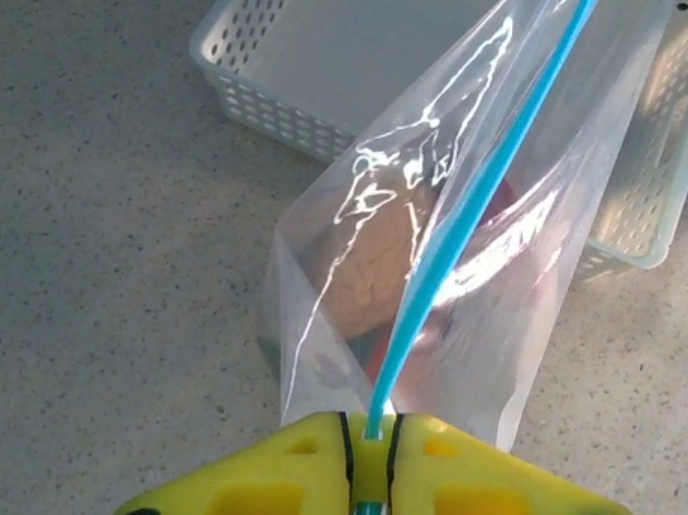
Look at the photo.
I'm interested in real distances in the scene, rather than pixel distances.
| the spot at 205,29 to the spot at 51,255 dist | 194 millimetres |
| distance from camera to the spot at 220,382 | 405 millimetres |
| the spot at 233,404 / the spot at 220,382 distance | 18 millimetres |
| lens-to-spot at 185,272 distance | 425 millimetres |
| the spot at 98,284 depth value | 420 millimetres |
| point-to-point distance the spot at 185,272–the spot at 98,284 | 61 millimetres |
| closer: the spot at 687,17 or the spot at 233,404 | The spot at 233,404 |
